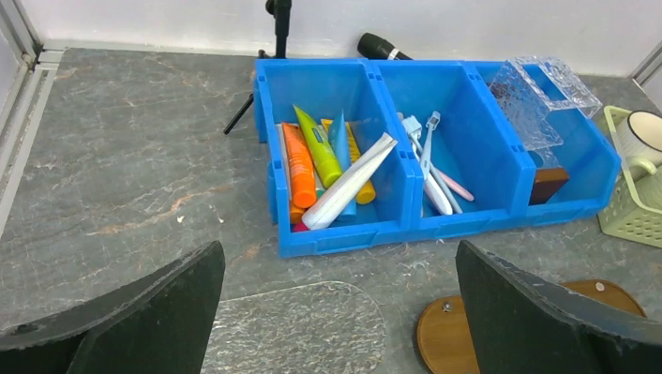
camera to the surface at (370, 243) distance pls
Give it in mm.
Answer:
477
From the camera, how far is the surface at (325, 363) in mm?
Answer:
420
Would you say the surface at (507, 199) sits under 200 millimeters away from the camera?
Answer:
No.
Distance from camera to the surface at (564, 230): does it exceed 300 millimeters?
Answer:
Yes.
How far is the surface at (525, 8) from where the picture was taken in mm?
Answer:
730
